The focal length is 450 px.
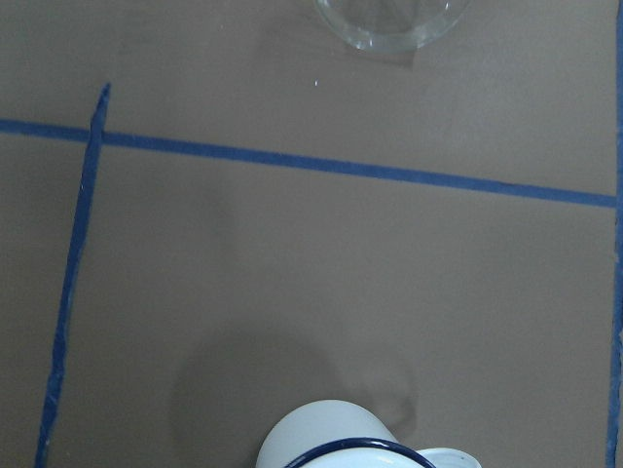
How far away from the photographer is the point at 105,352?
302 millimetres

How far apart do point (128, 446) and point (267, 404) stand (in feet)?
0.309

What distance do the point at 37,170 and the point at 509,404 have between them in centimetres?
37.2

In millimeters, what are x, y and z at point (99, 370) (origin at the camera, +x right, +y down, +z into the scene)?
(-141, 90, 301)

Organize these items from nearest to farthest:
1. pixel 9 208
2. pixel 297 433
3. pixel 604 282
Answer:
pixel 297 433 → pixel 9 208 → pixel 604 282

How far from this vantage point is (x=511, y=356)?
1.095ft

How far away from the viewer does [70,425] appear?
0.296 metres

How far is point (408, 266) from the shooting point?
0.330 m

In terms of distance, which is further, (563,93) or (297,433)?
(563,93)

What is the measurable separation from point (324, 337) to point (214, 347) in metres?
0.076

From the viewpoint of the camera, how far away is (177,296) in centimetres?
31.1

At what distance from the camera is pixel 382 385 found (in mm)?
321

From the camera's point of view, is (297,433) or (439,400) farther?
(439,400)

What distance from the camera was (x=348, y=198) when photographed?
1.081 feet

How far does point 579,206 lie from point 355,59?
206mm

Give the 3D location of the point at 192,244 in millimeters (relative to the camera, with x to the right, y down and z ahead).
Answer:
(-83, 6, 315)

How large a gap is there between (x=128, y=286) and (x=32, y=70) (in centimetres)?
16.4

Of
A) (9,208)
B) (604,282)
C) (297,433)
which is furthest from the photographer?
(604,282)

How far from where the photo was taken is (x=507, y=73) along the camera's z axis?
13.85 inches

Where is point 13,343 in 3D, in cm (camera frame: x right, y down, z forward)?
(-19.6, 7.1, 29.6)

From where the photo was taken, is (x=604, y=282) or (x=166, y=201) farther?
(x=604, y=282)

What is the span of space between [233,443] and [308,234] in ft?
0.497

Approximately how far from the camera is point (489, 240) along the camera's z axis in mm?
339
